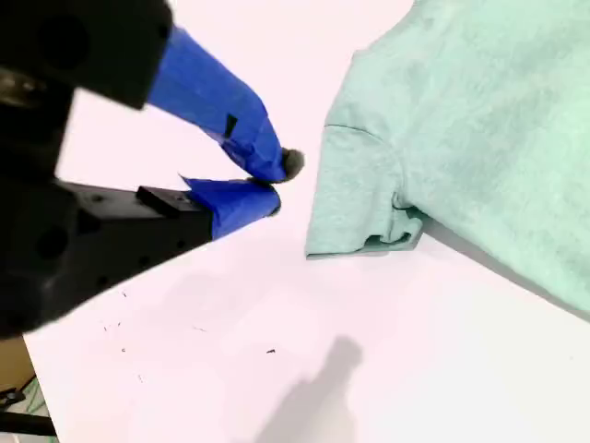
### In this picture, how far from the camera is the spot at (478,407)? [centimetres]
12.8

### Which lies at a shorter distance from the camera: the spot at (300,306) or the spot at (536,380)?
spot at (536,380)

### What's the depth to the spot at (422,301)? [centimetres]
15.1

### Where along the depth axis is the spot at (312,317), counting from the camera? [centimetres]
17.9

### I'd like the distance from the camera to the spot at (480,348). [centimetres]
13.4

### How far into the scene is the spot at (451,391), counting from the camera? [centimetres]
13.5

### how far away is the spot at (480,348) from the spot at (300,306)
[centimetres]
8.5

